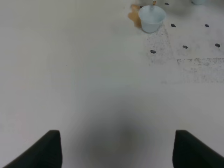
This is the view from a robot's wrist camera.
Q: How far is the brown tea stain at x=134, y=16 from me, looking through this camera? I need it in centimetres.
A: 50.7 centimetres.
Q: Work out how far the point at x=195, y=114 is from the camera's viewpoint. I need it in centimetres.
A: 36.8 centimetres.
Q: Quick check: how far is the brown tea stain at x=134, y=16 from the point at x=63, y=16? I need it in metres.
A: 0.166 metres.
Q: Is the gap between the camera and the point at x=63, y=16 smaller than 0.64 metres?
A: Yes.
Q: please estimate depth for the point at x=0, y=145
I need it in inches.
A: 12.8 inches.
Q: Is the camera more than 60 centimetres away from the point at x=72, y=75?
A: No.
